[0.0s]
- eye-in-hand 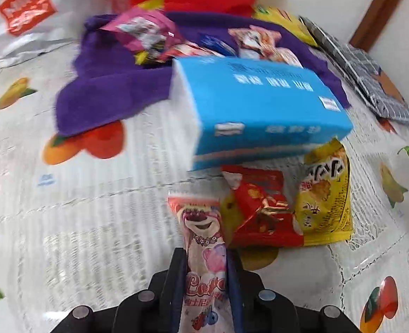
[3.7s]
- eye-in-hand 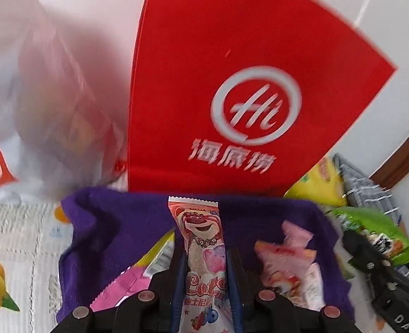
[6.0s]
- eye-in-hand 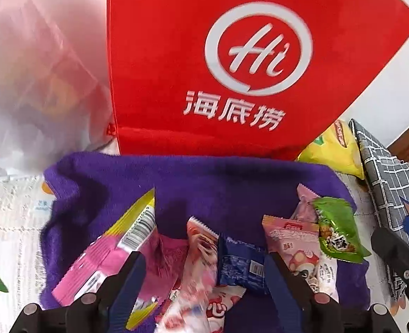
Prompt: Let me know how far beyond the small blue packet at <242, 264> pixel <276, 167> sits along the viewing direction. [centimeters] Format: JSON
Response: {"result_cm": 6.8}

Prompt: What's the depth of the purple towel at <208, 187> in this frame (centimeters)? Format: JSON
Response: {"result_cm": 23.9}

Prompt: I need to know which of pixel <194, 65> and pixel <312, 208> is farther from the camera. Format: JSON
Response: {"result": "pixel <312, 208>"}

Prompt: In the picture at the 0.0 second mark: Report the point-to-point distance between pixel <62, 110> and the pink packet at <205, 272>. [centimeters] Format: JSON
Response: {"result_cm": 18.7}

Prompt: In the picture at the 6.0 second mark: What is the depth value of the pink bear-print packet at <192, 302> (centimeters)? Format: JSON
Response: {"result_cm": 15.0}

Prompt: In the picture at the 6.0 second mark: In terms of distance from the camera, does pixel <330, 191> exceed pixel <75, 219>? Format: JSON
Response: {"result": true}

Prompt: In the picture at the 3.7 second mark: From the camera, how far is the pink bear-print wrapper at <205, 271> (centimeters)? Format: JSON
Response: {"result_cm": 9.7}

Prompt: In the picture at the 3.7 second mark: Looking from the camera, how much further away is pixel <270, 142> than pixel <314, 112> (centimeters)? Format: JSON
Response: {"result_cm": 3.0}

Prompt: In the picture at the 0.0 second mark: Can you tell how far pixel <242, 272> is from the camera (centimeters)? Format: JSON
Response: {"result_cm": 8.5}

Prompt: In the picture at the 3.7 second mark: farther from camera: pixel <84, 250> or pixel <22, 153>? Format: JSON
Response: {"result": "pixel <84, 250>"}

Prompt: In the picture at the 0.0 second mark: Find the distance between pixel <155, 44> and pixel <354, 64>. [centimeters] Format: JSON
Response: {"result_cm": 38.7}

